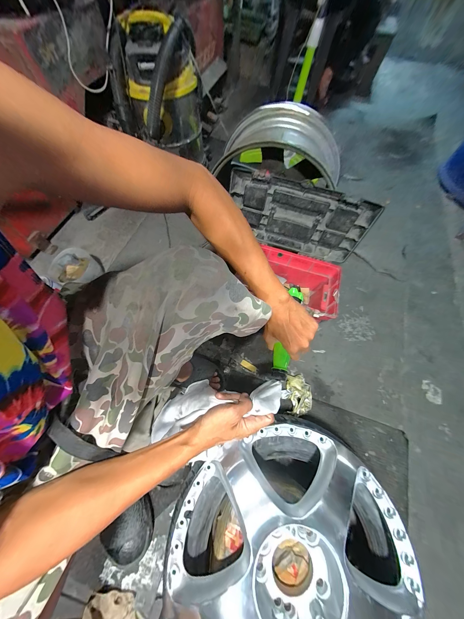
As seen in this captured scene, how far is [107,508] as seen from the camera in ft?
0.79

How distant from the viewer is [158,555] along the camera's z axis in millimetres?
493

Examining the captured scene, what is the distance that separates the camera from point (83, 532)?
22.4 centimetres

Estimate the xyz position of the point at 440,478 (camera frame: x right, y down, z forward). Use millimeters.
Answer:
(622, 503, 585)

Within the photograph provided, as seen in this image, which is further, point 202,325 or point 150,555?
point 150,555

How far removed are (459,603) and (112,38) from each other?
188.6 cm

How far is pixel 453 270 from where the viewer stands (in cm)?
89.4

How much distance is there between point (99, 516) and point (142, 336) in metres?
0.22

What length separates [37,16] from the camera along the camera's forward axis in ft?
1.83

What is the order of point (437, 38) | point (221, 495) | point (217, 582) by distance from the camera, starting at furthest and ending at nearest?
point (437, 38) → point (221, 495) → point (217, 582)

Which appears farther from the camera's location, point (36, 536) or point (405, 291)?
point (405, 291)

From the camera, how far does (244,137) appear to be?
25.04 inches

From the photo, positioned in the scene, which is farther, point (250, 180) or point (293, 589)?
point (250, 180)

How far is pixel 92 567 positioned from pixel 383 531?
0.68 meters

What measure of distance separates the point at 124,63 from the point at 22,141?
0.90 metres

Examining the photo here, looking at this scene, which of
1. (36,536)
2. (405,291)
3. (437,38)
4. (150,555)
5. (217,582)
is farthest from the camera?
(437,38)

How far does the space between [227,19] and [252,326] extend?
2.56m

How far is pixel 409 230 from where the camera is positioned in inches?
38.14

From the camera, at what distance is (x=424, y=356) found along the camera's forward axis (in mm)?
725

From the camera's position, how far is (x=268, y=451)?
1.533ft

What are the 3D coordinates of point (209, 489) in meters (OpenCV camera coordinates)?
(-0.048, 0.394, 0.429)

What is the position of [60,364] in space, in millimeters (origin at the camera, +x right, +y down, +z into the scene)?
(-221, 71, 253)

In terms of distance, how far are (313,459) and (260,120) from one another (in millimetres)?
943
